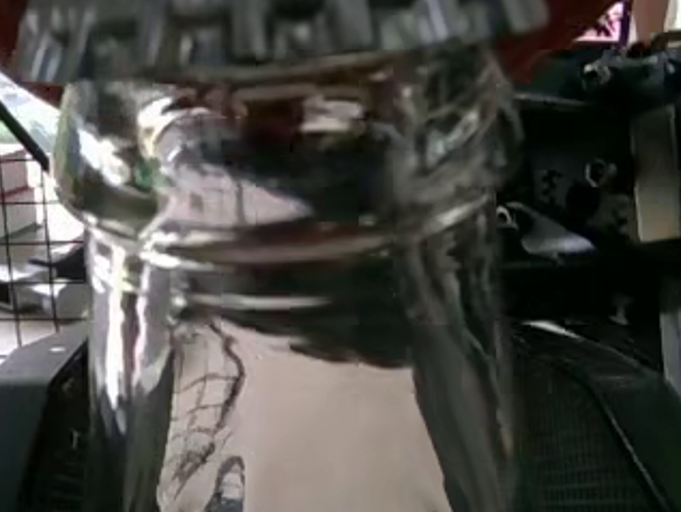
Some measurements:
Operator: depth from camera for the surface at <630, 54>
Report lengths in centimeters.
Robot: 13.6
Operator: Which is the far one, the surface at <20, 130> or the surface at <664, 224>?
Robot: surface at <20, 130>
Operator: please estimate depth for the surface at <20, 470>
Report lengths in centimeters.
Robot: 6.2
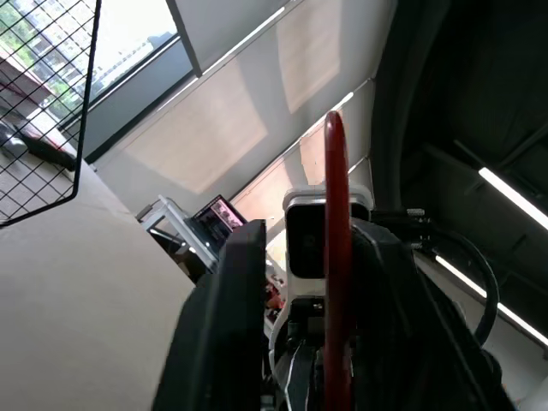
Operator: depth from camera for the surface at <35, 141>
Report lengths in centimeters.
Robot: 43.5
Operator: Which is the far one, the surface at <431, 291> or the surface at <27, 193>?
Robot: surface at <27, 193>
Operator: please estimate depth for the surface at <178, 324>
Report lengths in centimeters.
Robot: 6.5
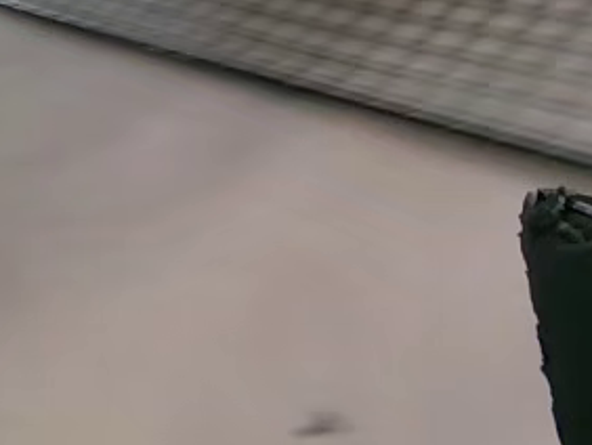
Operator: depth from camera for the surface at <267, 15>
Report lengths in centimeters.
Robot: 27.2
Operator: Which is the far one, the surface at <578, 408> or the surface at <215, 19>?
Robot: surface at <215, 19>
Operator: please estimate depth for the surface at <297, 166>
Report lengths in centimeters.
Robot: 23.1
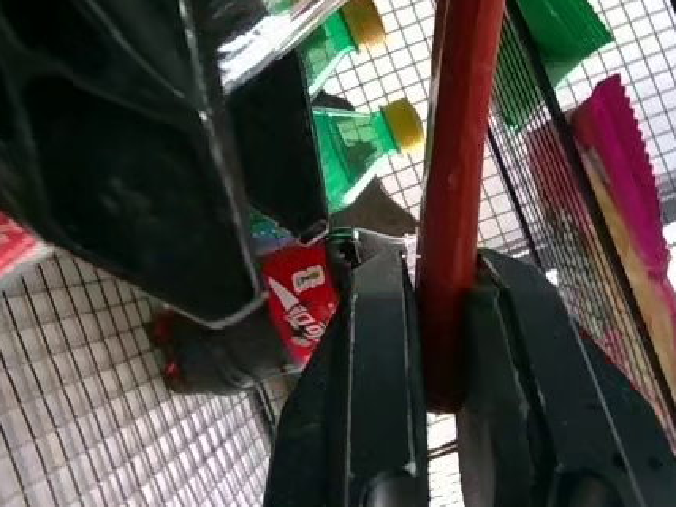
Operator: depth from camera for the surface at <353, 314>
Report lengths in centimeters.
Robot: 7.6
Operator: Which is the far one, the surface at <466, 358> or the surface at <114, 439>?
Robot: surface at <114, 439>
Operator: please estimate depth for the surface at <361, 388>
Report lengths in centimeters.
Robot: 6.6
